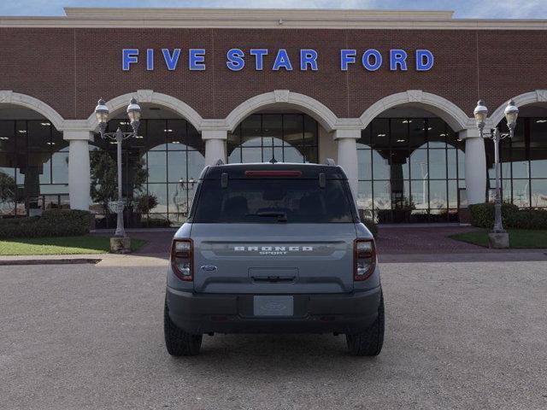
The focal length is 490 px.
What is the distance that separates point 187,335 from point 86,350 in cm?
138

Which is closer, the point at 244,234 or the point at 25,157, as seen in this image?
the point at 244,234

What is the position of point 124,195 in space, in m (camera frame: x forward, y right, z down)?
(29.41, -9.01, -0.59)

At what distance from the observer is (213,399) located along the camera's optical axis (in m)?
3.98

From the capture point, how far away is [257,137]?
97.1 ft

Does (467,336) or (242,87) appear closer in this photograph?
(467,336)

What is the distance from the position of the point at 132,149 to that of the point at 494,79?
20.5 meters

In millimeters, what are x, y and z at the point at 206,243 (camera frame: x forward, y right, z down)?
(4320, -595, 345)

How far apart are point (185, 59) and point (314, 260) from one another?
70.6 feet

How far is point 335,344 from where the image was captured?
553cm

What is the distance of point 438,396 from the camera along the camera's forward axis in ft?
13.2

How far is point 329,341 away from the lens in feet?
18.6

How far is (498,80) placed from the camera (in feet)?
80.4

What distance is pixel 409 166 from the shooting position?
1201 inches

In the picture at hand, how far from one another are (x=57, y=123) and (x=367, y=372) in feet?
73.9

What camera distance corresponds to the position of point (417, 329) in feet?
20.4

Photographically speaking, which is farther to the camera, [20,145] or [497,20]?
[20,145]

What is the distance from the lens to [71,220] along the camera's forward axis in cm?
2191

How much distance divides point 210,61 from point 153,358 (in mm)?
20746

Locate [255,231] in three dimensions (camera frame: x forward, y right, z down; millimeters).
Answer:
(4344, -164, 240)

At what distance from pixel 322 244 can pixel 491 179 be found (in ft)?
102

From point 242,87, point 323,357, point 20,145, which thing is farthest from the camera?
point 20,145

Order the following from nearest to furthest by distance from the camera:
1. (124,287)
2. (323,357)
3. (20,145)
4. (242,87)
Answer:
(323,357) < (124,287) < (242,87) < (20,145)
